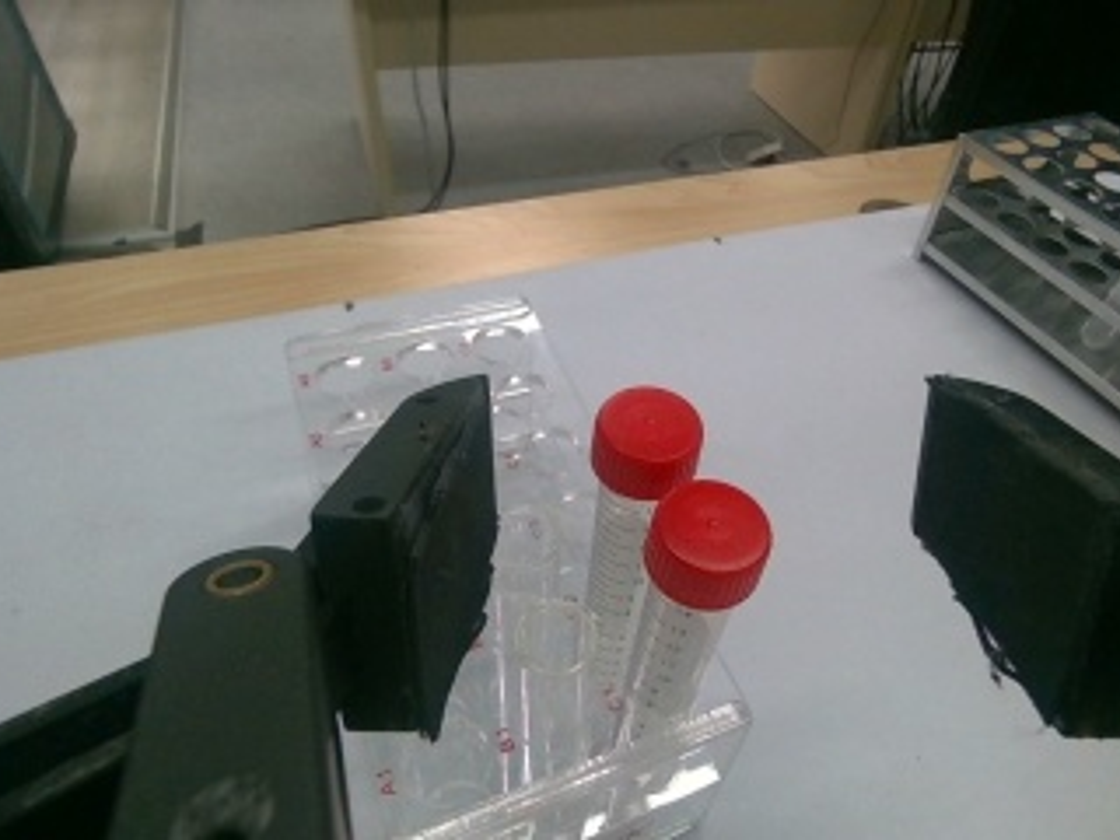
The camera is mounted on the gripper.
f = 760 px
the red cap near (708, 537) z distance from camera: 12.8 cm.
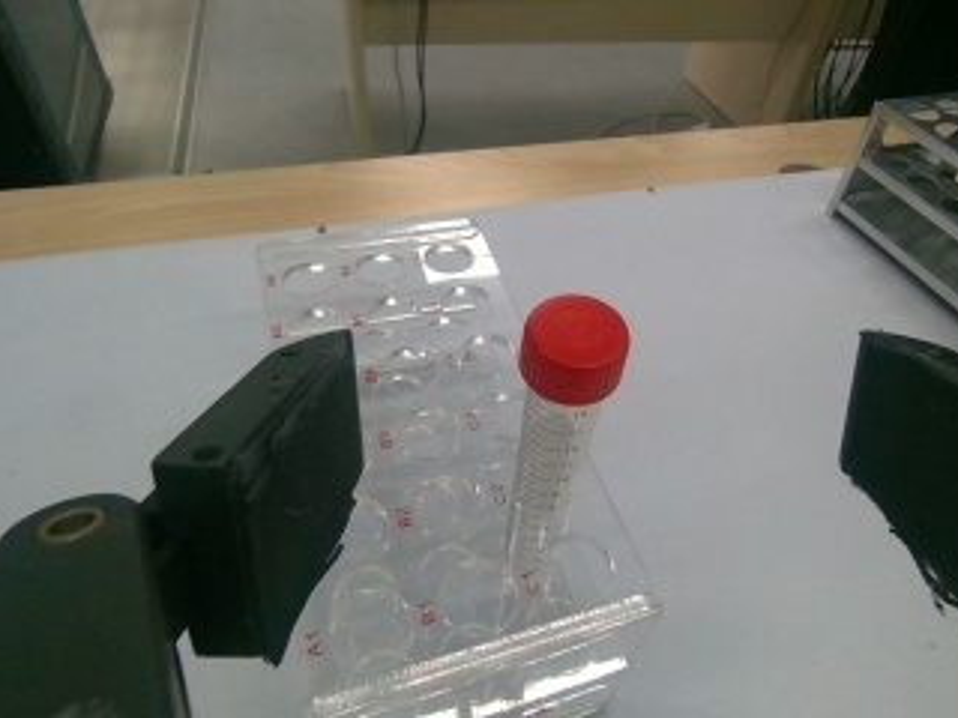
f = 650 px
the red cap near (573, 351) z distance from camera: 12.3 cm.
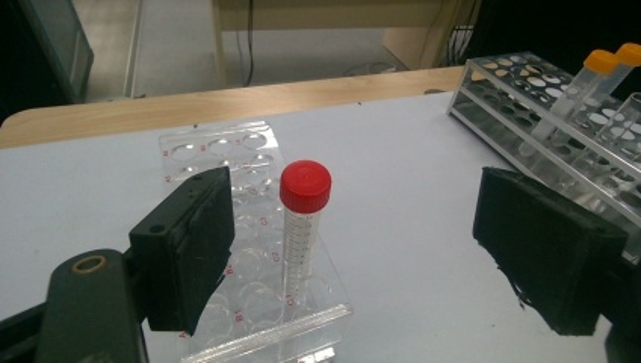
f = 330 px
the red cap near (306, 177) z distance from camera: 13.3 cm.
